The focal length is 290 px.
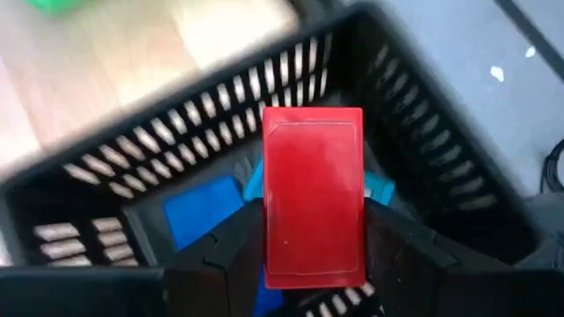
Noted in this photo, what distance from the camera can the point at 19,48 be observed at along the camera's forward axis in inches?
6.46

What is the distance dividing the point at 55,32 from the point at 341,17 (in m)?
0.169

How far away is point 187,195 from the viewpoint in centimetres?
12.8

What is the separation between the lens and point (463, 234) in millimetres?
114

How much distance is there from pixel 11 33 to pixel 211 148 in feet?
0.482

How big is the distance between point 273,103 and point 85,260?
99 mm

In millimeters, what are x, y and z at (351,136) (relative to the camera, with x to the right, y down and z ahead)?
(23, -8, 95)

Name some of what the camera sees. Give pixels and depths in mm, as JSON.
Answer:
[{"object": "red rectangular block", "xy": [314, 176], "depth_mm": 93}]

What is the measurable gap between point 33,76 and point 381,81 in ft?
0.621

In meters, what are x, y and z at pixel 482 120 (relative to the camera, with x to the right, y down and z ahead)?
(0.730, -0.145, 1.033)

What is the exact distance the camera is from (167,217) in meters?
0.126

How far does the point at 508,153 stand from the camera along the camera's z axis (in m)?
1.008

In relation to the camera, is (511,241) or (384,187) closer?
(511,241)

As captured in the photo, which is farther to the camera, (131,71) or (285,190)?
(131,71)

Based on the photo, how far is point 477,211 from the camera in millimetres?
106

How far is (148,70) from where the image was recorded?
0.534ft

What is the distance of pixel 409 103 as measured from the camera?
114 millimetres
